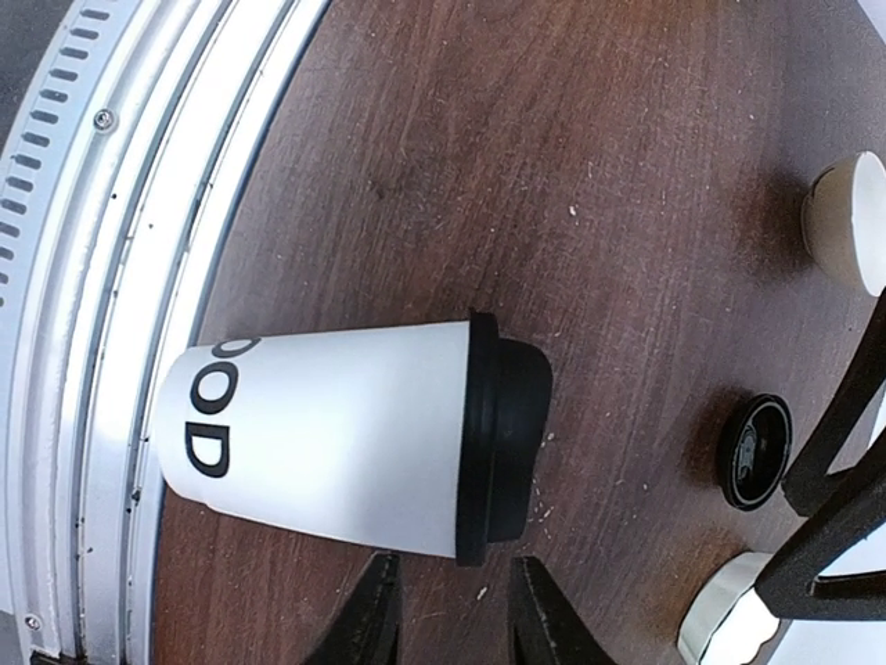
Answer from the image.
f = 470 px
| the cup at (845, 207) distance from fingertips (cm) | 35.1 |
